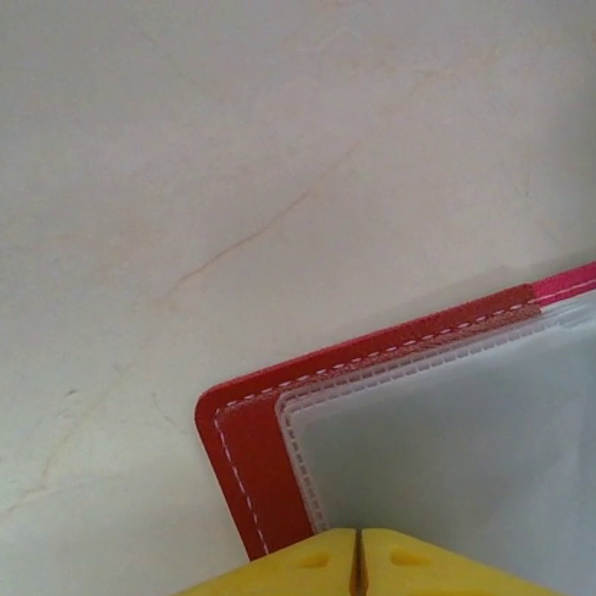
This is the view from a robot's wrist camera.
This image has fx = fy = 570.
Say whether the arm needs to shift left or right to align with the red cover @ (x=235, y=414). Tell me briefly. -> From what I can see, left.
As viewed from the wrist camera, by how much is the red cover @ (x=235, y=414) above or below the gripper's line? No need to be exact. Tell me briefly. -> Nudge it 2 cm up.
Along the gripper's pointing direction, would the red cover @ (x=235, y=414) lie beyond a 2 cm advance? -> No
